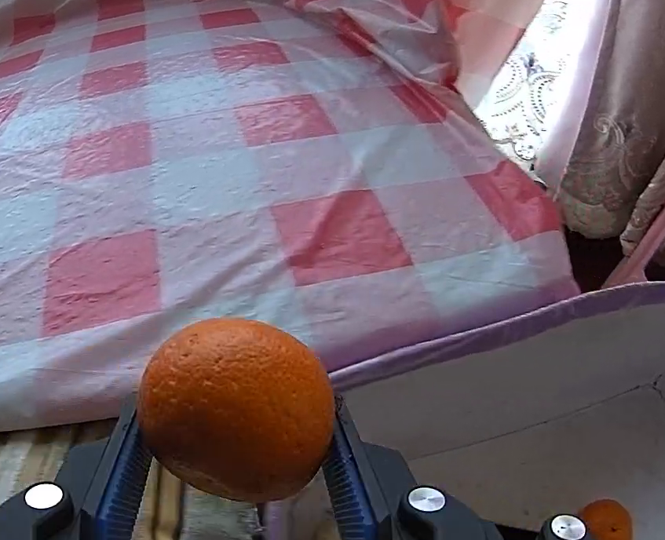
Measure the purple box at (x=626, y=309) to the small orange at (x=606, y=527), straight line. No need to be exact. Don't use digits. Twelve centimetres
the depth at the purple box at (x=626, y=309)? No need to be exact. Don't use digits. Twenty-two centimetres
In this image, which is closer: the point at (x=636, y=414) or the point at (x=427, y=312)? The point at (x=427, y=312)
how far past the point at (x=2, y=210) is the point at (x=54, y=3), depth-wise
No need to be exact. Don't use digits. Twenty-two centimetres
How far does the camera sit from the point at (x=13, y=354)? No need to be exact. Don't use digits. Seventeen centimetres
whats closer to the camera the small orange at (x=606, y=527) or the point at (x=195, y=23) The small orange at (x=606, y=527)
